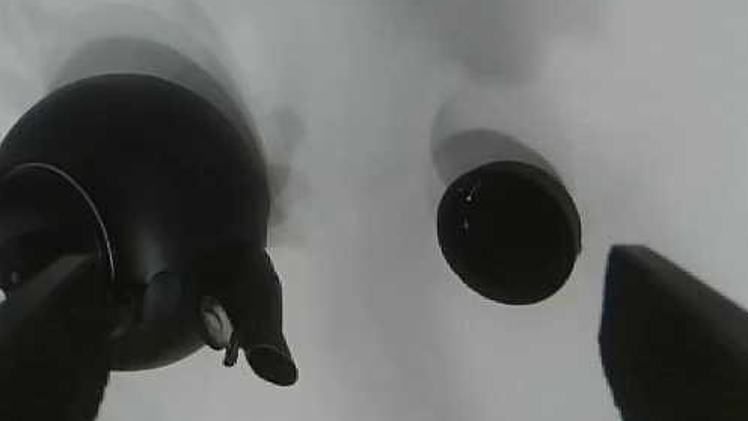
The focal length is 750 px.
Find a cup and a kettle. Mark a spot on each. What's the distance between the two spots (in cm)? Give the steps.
Cup: pixel (510, 231), depth ≈ 31.2 cm
Kettle: pixel (133, 208), depth ≈ 29.2 cm
Gap across the image ≈ 15.1 cm
Depth gap = 31.2 − 29.2 = 2.0 cm
Straight-line distance = √(gap across the image² + depth gap²) = √(15.1² + 2.0²) = 15.2 cm
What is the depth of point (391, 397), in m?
0.36
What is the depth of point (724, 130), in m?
0.28
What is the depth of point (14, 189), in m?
0.30
